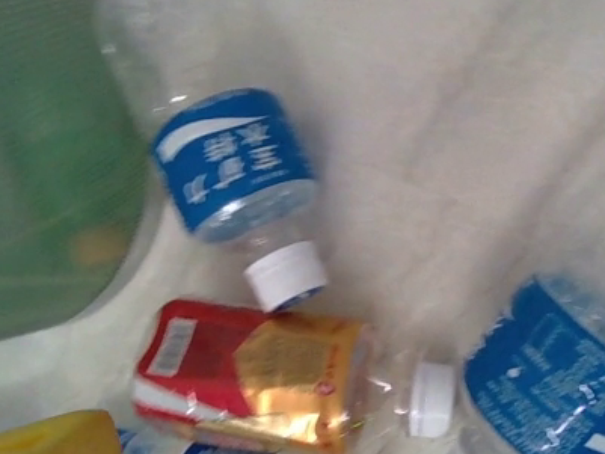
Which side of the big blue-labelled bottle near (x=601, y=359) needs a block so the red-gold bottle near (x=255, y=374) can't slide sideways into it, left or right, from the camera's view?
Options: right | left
left
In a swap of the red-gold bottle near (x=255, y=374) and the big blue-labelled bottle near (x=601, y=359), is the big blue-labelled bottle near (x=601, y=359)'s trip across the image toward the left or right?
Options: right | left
left
